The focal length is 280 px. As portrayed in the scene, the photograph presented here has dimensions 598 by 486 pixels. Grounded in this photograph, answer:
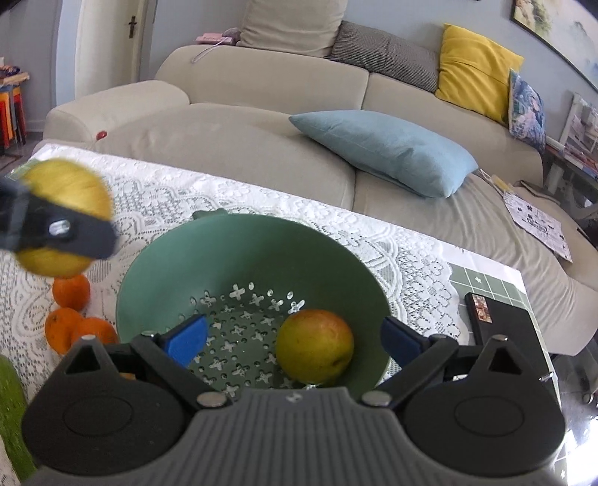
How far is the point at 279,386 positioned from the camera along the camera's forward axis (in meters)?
0.22

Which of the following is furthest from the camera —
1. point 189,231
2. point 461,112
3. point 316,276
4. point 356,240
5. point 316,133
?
point 461,112

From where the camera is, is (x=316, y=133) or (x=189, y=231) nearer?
(x=189, y=231)

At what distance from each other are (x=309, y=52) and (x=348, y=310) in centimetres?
118.6

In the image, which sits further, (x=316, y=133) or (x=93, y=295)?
(x=316, y=133)

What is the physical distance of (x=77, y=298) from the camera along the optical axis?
20.9 cm

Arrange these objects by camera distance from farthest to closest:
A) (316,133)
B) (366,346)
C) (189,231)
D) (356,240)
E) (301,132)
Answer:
(301,132) > (316,133) > (356,240) > (189,231) > (366,346)

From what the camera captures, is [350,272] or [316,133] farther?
[316,133]

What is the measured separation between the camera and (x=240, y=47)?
1.00m

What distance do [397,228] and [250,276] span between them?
29.6 cm

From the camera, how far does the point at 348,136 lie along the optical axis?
615mm

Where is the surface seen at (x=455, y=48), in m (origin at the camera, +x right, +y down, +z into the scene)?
(0.708, -0.898, 0.833)

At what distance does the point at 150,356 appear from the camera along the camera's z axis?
0.238 feet

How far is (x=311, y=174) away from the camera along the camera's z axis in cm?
58.0

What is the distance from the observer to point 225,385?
0.21m

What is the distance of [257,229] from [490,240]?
557 millimetres

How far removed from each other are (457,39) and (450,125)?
442mm

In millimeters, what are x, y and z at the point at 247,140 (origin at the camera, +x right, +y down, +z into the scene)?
(-115, -271, 639)

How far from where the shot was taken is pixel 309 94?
101.3cm

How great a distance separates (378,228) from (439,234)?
17.1 centimetres

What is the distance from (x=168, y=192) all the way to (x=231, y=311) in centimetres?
26.2

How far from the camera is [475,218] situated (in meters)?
0.57

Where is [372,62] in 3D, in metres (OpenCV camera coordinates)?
(0.328, -0.795, 0.950)
